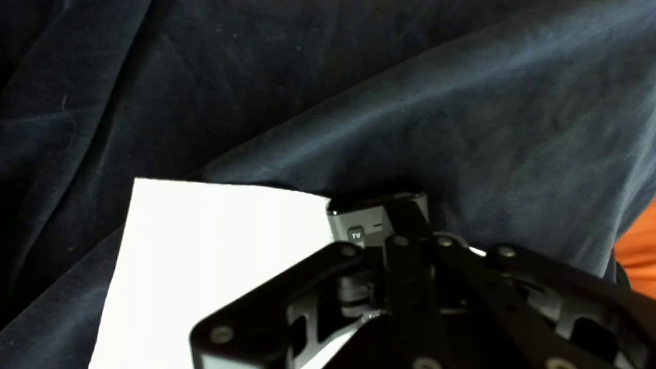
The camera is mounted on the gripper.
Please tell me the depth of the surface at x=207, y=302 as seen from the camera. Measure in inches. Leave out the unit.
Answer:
7.8
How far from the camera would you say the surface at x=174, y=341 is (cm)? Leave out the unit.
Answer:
20.0
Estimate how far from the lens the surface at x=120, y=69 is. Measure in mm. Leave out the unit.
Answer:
182
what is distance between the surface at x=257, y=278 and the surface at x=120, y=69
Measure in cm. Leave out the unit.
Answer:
12.4
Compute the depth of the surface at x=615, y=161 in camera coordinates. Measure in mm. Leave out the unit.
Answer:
219
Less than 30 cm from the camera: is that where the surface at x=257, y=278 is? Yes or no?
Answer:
yes
